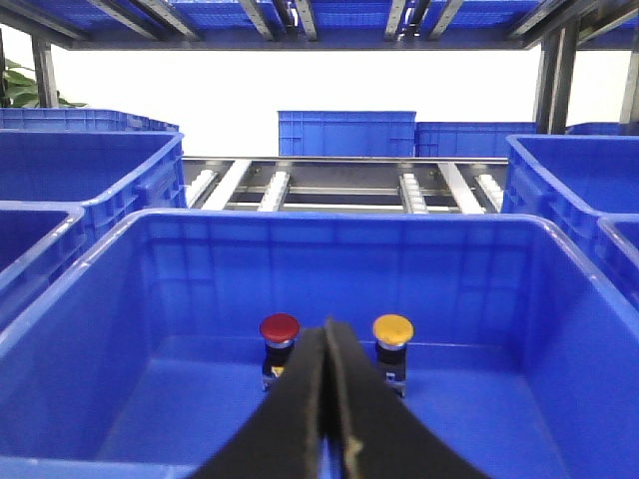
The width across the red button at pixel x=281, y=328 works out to 3.9 cm.
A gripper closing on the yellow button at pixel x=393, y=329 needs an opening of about 3.9 cm.
